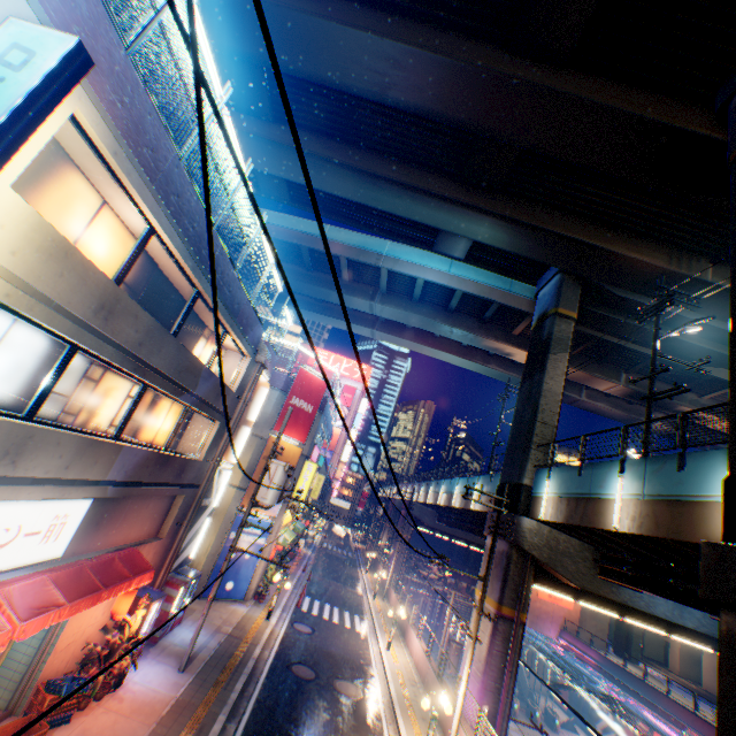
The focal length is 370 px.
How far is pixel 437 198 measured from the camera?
2122 centimetres

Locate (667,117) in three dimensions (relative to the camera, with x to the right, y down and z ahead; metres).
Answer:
(11.75, -9.81, 14.44)

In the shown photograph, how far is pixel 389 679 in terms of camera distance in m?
18.0

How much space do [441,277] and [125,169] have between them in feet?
82.0

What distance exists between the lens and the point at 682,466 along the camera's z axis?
11.0m

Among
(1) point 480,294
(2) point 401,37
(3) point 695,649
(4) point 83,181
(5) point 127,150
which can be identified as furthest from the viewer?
(3) point 695,649

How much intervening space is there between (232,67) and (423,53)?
10.9m

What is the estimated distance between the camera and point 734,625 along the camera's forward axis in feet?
25.3

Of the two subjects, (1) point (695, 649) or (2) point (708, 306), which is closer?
(2) point (708, 306)

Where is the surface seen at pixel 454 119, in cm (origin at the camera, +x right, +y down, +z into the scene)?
(396, -1136, 1680)

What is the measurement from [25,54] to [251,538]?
71.7 feet

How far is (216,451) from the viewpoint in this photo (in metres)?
15.4

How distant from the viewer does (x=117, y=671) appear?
1017 cm

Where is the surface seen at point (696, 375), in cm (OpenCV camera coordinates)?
(2635, 60, 2953)

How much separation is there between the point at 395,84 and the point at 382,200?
6.85 meters

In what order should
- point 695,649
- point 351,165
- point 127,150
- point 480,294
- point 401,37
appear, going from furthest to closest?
point 695,649, point 480,294, point 351,165, point 401,37, point 127,150

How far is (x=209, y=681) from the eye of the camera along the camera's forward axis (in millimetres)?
12930

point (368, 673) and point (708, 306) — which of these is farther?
point (708, 306)

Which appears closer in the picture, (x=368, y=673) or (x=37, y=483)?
(x=37, y=483)

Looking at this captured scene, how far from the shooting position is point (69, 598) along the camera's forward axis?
26.5ft

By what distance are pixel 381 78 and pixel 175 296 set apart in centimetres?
1339

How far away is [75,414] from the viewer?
29.2 ft

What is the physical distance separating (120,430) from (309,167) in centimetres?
1900
